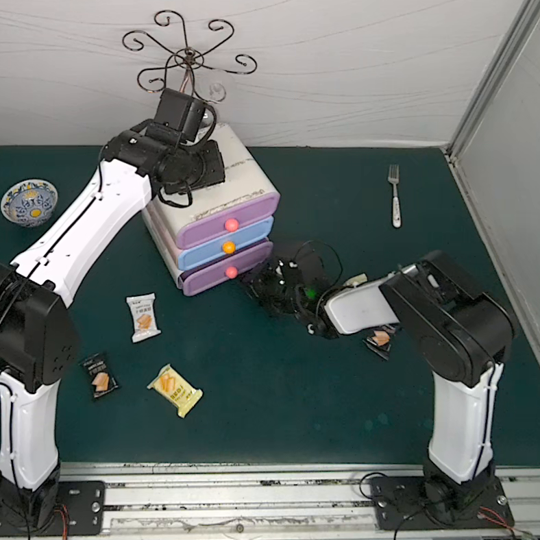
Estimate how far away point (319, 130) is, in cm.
121.8
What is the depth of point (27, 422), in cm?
56.9
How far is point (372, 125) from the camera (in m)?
1.227
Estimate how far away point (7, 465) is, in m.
0.622
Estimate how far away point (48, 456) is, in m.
0.642
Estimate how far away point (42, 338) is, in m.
0.492
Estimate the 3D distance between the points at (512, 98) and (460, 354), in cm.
77.9
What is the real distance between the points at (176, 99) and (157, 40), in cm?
34.3
